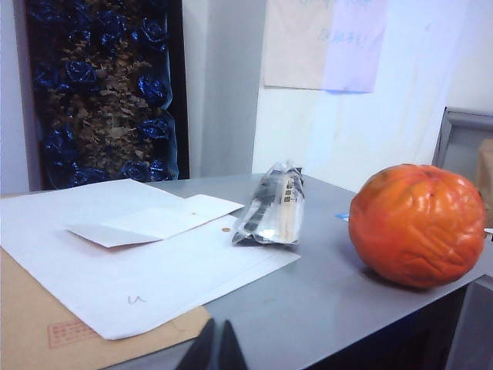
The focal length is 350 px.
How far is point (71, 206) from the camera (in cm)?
28.5
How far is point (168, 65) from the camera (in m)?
0.564
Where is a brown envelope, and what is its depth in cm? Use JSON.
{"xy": [45, 324], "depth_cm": 15.1}
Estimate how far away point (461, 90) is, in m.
1.189
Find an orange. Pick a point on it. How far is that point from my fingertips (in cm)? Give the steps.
Where the fingertips would meet: pixel (218, 326), depth ≈ 9.5 cm
Orange: pixel (418, 225), depth ≈ 18.8 cm
Ahead = object depth - fingertip depth = 18.8 - 9.5 = 9.3 cm
Right of the fingertips ≈ 9.8 cm
Down from the fingertips ≈ -1.7 cm
Straight-line distance = √(ahead² + right² + down²) = √(9.3² + 9.8² + (-1.7)²) = 13.6 cm
